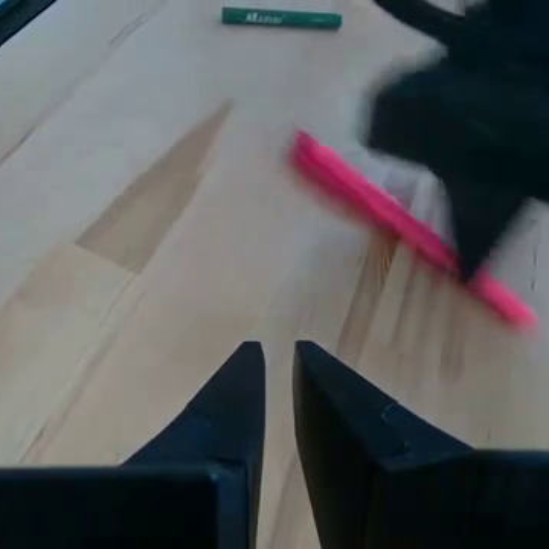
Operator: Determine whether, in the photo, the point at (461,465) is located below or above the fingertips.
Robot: The point at (461,465) appears below the fingertips in the photo.
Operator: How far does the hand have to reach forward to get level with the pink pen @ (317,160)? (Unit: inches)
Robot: I'd say 6.0in.
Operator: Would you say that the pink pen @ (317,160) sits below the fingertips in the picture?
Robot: No.
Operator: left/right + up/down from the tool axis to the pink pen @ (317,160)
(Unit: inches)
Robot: Shift it 1.2in right and 0.9in up.
